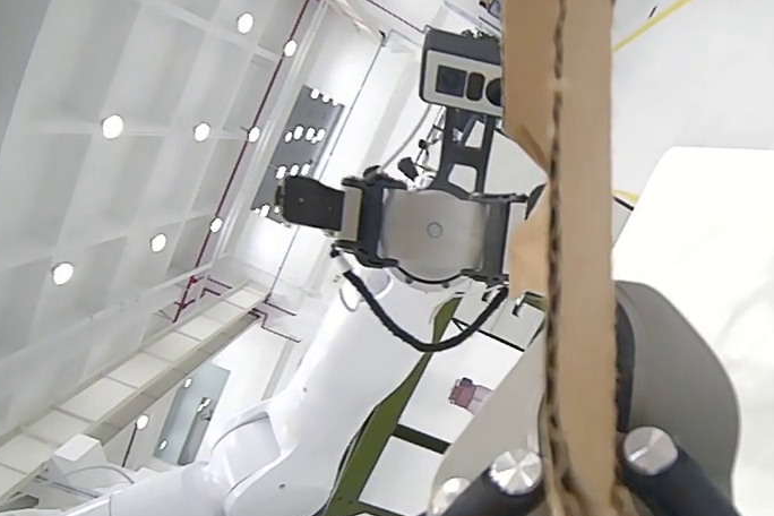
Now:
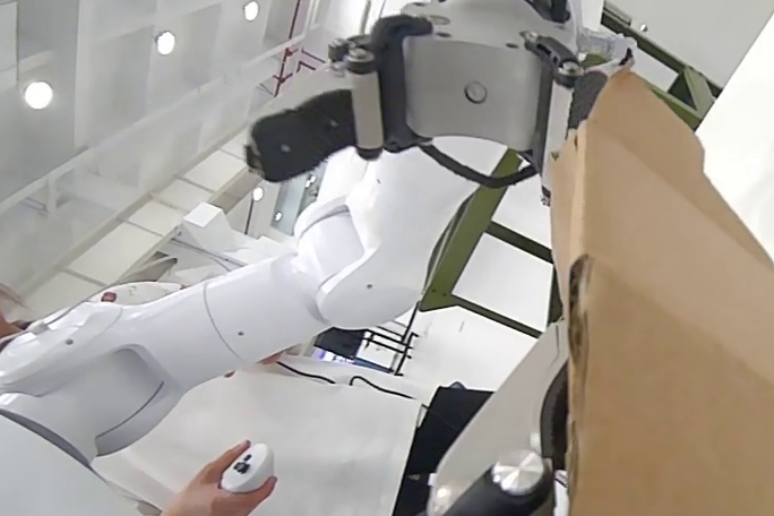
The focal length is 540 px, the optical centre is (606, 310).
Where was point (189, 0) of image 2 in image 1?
[94, 234]
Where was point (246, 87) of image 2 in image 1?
[143, 314]
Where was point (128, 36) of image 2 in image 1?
[22, 268]
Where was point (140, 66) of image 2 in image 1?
[31, 296]
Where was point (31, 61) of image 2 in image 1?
out of view
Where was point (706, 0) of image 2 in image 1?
hidden
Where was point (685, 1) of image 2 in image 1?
hidden
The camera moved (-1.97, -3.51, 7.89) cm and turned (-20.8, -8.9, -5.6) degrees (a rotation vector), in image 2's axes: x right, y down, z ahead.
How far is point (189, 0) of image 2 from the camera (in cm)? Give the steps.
Same point in image 1: (94, 234)
Lens distortion: too large to triangulate
Depth ≈ 468.6 cm
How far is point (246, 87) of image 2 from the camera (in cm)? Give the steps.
Same point in image 1: (143, 314)
Lens distortion: too large to triangulate
Depth ≈ 579.4 cm
